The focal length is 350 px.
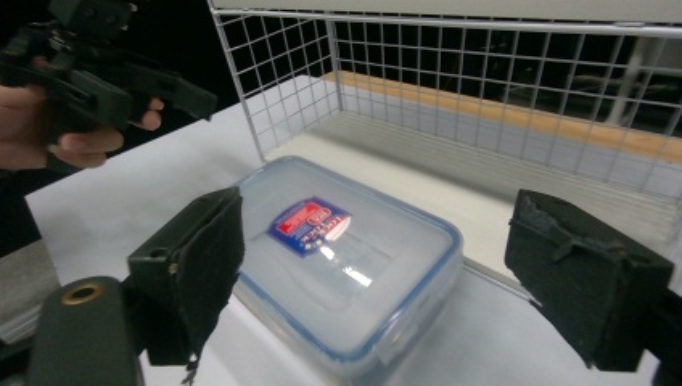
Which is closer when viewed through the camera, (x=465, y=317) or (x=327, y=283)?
(x=327, y=283)

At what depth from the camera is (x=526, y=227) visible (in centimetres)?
8.9

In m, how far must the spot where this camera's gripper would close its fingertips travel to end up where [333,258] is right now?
0.117

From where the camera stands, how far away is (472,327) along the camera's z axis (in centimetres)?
24.8

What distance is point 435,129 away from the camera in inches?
17.82

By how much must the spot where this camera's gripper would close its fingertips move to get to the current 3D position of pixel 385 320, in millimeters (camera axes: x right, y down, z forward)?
(15, 62, 75)

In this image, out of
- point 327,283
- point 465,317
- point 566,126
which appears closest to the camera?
point 327,283

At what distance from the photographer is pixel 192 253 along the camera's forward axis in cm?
6.8

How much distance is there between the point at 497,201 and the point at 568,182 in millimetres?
75

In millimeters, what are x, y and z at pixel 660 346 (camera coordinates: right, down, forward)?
(57, 27, 62)

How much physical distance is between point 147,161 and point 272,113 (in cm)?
20.6

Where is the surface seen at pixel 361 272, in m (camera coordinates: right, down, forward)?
(0.013, 0.049, 0.213)

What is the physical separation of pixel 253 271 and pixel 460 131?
0.330 metres

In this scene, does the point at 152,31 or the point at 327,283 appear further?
the point at 152,31

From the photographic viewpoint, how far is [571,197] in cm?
31.8

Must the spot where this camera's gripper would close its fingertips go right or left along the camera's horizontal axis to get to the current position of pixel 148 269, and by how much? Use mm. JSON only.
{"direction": "left", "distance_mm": 43}

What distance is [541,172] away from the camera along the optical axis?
0.352m

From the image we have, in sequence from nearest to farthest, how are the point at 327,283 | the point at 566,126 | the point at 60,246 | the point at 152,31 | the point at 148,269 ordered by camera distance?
the point at 148,269 → the point at 327,283 → the point at 60,246 → the point at 566,126 → the point at 152,31

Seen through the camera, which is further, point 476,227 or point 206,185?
point 206,185

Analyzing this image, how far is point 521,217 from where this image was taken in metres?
0.091

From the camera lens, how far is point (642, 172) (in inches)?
13.42

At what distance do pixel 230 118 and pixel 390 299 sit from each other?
48.7cm

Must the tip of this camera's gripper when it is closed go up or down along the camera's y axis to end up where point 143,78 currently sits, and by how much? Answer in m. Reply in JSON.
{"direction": "up", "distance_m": 0.102}

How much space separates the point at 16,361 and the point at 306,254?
0.585 ft

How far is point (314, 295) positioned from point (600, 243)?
15.9cm

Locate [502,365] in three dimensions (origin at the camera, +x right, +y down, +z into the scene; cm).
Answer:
(10.5, 11.2, 22.5)

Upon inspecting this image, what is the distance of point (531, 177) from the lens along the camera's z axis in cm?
34.7
